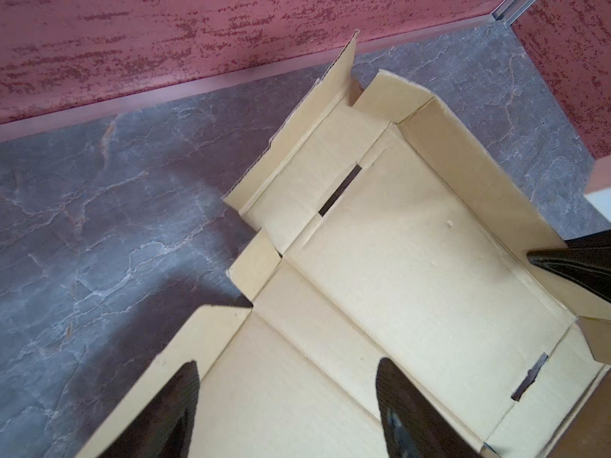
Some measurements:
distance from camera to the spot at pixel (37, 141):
21.0 cm
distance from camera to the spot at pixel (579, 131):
53.6 cm
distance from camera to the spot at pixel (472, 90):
42.4 cm
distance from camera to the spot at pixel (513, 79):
46.5 cm
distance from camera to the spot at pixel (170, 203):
23.6 cm
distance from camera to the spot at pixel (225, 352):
21.5 cm
